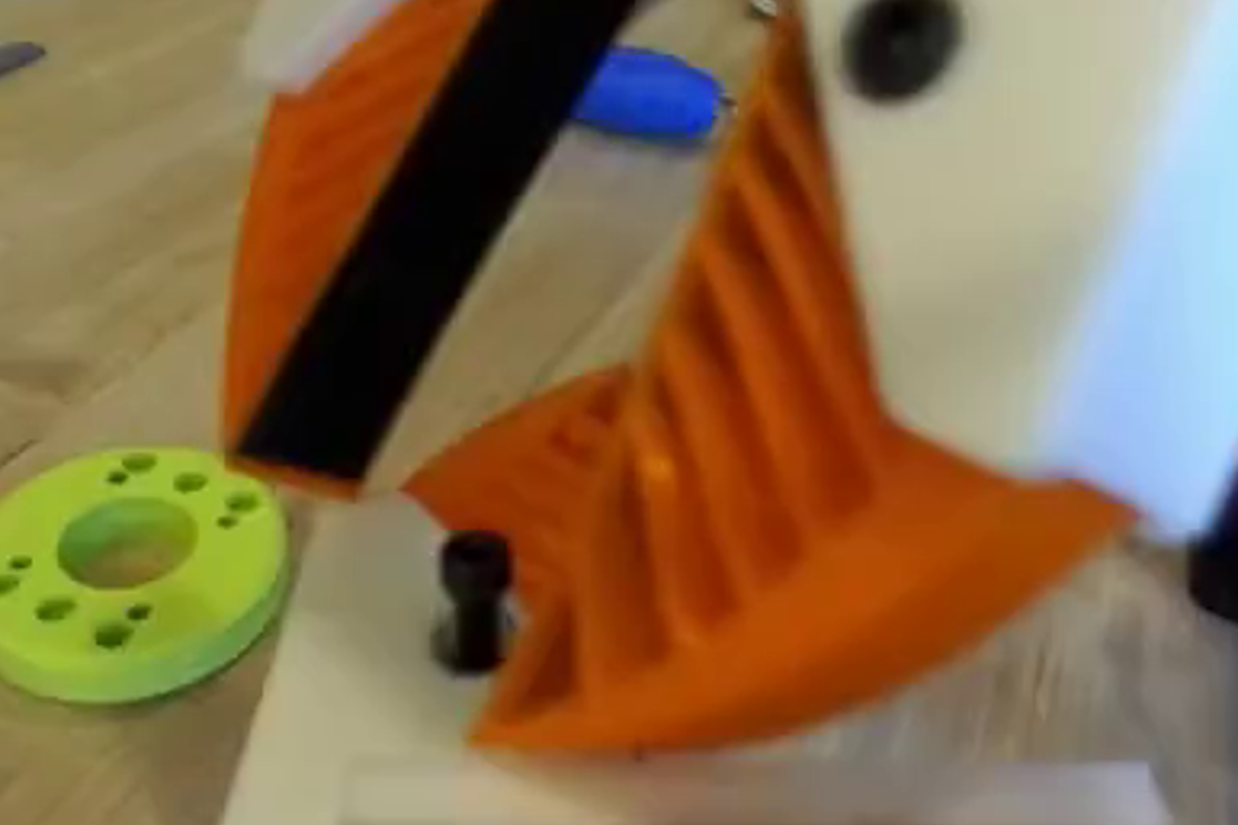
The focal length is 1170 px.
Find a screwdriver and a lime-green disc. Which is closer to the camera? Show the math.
Screwdriver: pixel (652, 91), depth ≈ 61.4 cm
Lime-green disc: pixel (126, 573), depth ≈ 35.1 cm
Depths: 35.1 < 61.4
Closer: lime-green disc
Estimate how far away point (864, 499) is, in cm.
9.8
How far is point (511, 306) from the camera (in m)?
0.498
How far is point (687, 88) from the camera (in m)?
0.614
